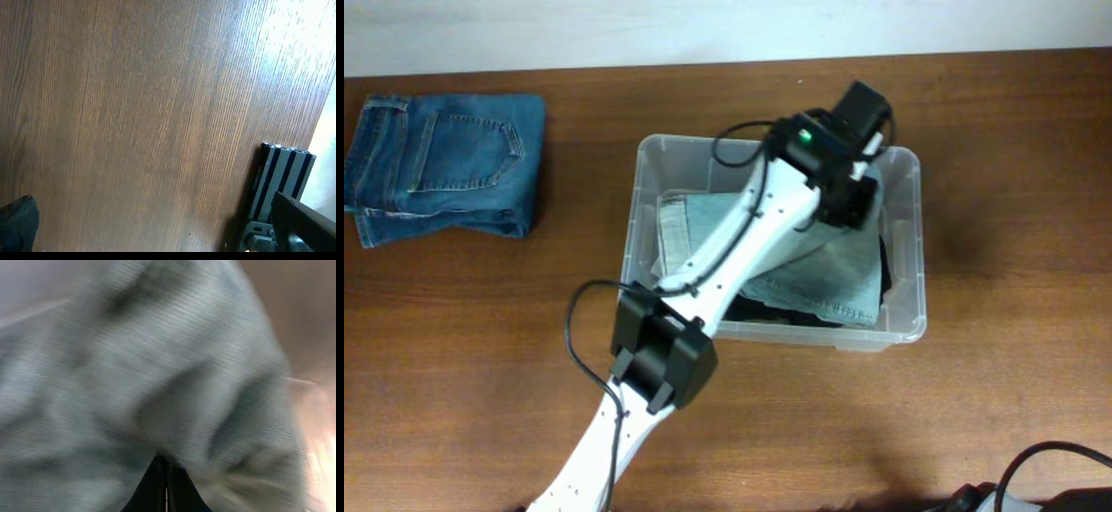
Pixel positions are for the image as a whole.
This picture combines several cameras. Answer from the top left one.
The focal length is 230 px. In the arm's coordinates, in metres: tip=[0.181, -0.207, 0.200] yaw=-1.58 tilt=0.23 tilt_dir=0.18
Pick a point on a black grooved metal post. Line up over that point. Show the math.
Black grooved metal post: at (284, 177)
Where the gripper would land: (153, 118)
Gap right in the image: about 0.172 m
Gap up in the image: about -0.073 m
Image right, in the arm's axes = (cos(yaw), sin(yaw)) = (cos(-1.58), sin(-1.58)) = (-0.009, -1.000)
Image up, in the arm's axes = (-sin(yaw), cos(yaw)) = (1.000, -0.009)
Move = gap right * image right + gap up * image up = 0.172 * (-0.009, -1.000) + (-0.073) * (1.000, -0.009) = (-0.075, -0.171) m
New position = tip + move = (0.181, -0.207) + (-0.075, -0.171) = (0.106, -0.378) m
Length of the move = sqrt((-0.075)^2 + (-0.171)^2) = 0.187 m
Lined up to begin with (within 0.02 m)? 0.187 >= 0.02, so no
